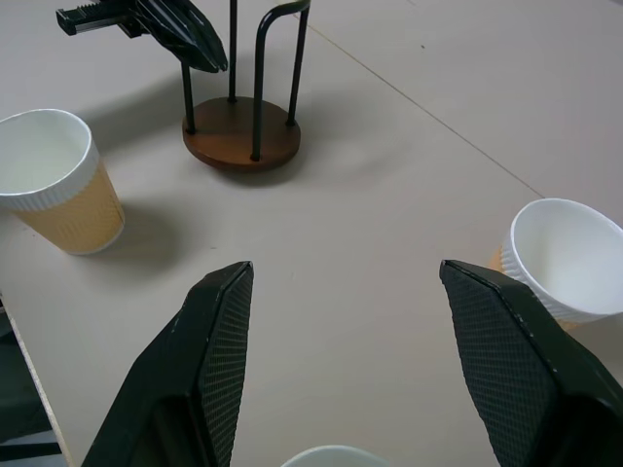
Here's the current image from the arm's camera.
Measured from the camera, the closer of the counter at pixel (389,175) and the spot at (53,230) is the spot at (53,230).
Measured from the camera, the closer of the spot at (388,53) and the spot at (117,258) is the spot at (117,258).
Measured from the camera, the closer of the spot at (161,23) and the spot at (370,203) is the spot at (161,23).
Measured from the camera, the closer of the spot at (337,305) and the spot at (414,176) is the spot at (337,305).
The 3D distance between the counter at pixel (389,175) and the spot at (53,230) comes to 26.6 centimeters.
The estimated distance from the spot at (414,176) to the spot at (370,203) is 5.5 centimeters.
